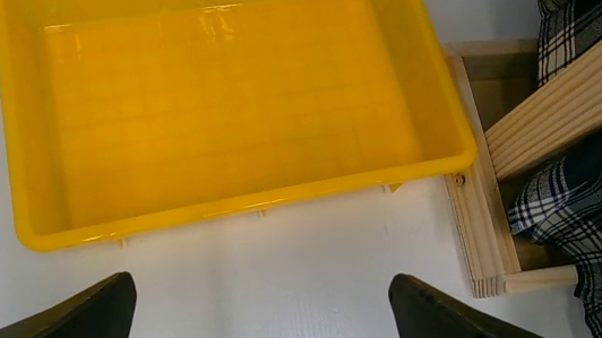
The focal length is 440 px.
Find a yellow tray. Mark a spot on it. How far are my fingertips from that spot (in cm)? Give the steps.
Where the fingertips would meet: pixel (266, 284), depth: about 14.9 cm
Yellow tray: pixel (248, 201), depth: about 34.0 cm
Forward = object depth - fingertip depth = 34.0 - 14.9 = 19.1 cm
Right of the fingertips: about -1.6 cm
Down from the fingertips: about -3.9 cm
Total distance = sqrt(forward^2 + right^2 + down^2) = sqrt(19.1^2 + (-1.6)^2 + (-3.9)^2) = 19.6 cm
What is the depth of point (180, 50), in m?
0.427
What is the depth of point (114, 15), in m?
0.421
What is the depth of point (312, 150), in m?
0.417
